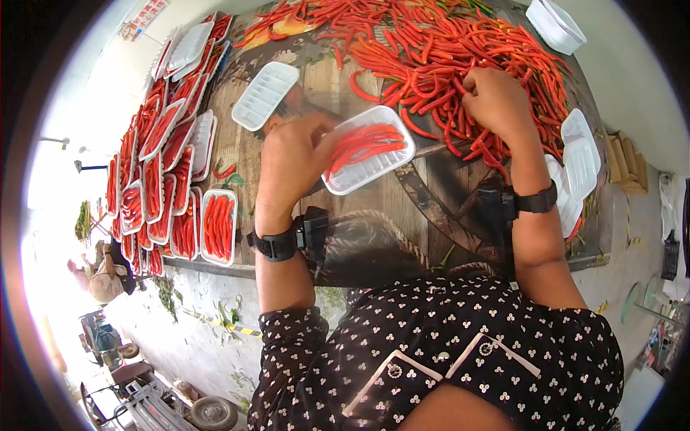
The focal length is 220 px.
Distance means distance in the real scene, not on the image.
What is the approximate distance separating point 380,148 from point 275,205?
0.544 ft

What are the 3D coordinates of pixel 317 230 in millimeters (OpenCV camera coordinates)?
(-59, 3, 273)

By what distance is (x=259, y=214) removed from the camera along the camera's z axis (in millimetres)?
225

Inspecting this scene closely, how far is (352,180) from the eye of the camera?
30.8 centimetres

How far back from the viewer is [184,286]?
3.836 ft

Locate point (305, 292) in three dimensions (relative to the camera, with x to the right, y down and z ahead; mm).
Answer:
(-85, 92, 300)

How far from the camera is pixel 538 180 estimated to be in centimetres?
18.6

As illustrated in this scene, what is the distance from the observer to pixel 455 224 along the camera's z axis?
11.89 inches

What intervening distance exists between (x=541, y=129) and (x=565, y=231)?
0.177 meters

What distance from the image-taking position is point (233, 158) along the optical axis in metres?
0.337

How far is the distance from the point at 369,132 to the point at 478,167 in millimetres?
168

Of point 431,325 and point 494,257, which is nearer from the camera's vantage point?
point 431,325

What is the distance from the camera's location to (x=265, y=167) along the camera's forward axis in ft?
0.716

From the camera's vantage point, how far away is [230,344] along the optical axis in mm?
1178

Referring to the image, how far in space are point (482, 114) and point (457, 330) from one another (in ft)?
0.760

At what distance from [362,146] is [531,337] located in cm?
30.8

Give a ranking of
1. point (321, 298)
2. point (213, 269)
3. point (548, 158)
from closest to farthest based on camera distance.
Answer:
point (548, 158)
point (213, 269)
point (321, 298)

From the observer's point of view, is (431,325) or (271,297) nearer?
(431,325)

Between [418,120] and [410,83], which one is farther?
[418,120]

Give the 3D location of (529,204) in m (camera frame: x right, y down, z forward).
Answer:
(0.192, -0.028, 0.205)

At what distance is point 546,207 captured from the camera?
0.190 meters

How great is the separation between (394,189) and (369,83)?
0.588 ft

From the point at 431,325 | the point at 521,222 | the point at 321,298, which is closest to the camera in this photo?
the point at 431,325
